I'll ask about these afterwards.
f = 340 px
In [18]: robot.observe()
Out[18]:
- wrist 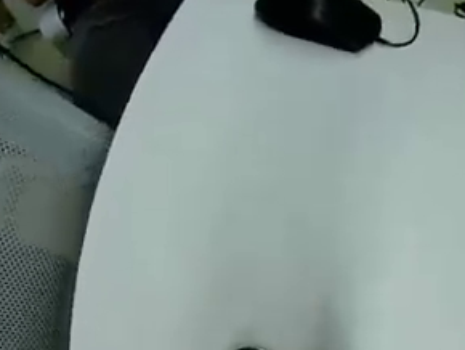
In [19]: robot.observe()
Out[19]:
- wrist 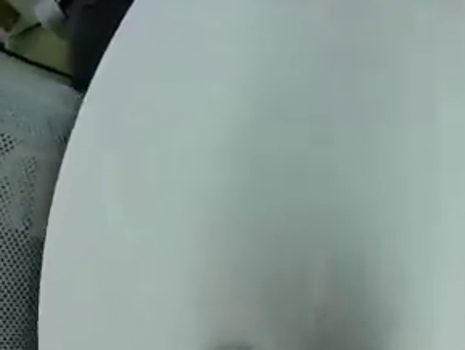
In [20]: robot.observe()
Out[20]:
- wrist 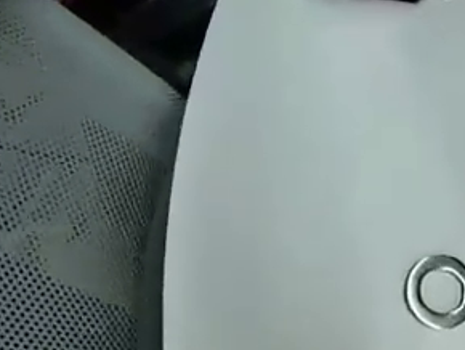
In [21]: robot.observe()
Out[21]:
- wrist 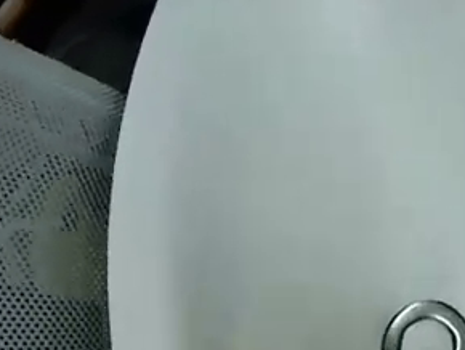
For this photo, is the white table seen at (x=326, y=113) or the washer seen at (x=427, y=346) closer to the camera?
washer
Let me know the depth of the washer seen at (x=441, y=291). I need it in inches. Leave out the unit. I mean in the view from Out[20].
5.2
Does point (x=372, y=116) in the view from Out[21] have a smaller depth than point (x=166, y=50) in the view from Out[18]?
Yes
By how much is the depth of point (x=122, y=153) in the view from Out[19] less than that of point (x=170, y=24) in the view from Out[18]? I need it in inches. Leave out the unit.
5.0
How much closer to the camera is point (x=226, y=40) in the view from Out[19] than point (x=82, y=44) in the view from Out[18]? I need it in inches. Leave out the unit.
18.6
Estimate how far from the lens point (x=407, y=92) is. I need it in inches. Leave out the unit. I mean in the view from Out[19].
6.4
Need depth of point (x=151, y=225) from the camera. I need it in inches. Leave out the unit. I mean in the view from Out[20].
9.0
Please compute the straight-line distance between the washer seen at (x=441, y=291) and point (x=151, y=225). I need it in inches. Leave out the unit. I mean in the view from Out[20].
7.3
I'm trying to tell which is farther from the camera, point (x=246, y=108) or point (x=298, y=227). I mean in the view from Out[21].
point (x=246, y=108)
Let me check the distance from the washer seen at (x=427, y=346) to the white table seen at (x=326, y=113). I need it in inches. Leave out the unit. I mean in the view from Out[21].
4.5
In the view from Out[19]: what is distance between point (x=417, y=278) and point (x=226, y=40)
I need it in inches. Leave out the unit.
7.0
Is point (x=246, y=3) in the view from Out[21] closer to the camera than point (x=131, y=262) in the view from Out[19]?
No
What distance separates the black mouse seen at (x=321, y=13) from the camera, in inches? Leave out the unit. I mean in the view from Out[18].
10.4
